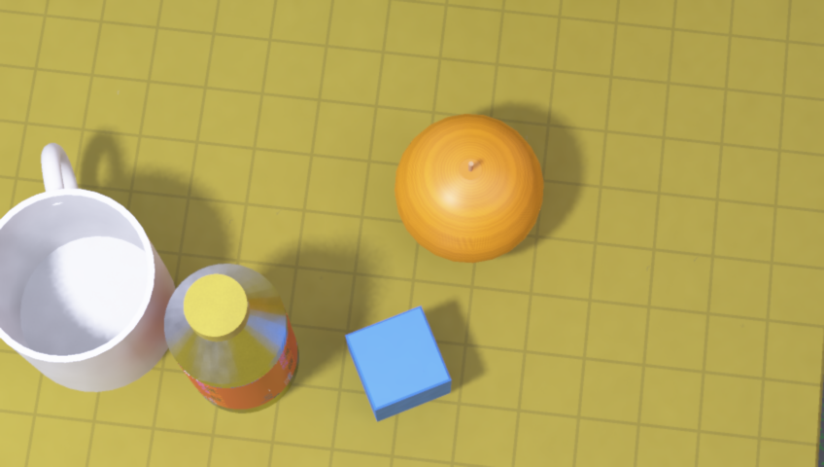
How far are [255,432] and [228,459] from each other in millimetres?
20

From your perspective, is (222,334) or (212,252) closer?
(222,334)

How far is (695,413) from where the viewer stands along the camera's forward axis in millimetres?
982

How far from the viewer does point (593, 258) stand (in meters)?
1.004

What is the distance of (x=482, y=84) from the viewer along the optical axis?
1.029 metres

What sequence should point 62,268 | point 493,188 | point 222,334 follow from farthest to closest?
1. point 62,268
2. point 493,188
3. point 222,334

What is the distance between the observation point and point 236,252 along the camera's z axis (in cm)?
100.6

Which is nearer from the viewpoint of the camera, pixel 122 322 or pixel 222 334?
pixel 222 334

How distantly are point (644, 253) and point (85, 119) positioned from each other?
0.322 m

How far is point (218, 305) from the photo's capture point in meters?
0.857

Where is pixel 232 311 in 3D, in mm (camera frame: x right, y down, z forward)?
(-84, 37, 856)

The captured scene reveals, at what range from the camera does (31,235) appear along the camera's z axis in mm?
960

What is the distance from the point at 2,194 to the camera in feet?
3.332

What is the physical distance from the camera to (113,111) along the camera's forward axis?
1027mm

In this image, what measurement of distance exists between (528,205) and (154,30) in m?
0.246

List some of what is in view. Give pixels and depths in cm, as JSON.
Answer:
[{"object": "bottle", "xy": [232, 338], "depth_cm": 87.0}, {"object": "block", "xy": [398, 363], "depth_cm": 94.7}]

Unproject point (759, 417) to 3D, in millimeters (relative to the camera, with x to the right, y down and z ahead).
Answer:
(187, 99, 981)

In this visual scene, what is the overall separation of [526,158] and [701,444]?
0.594ft
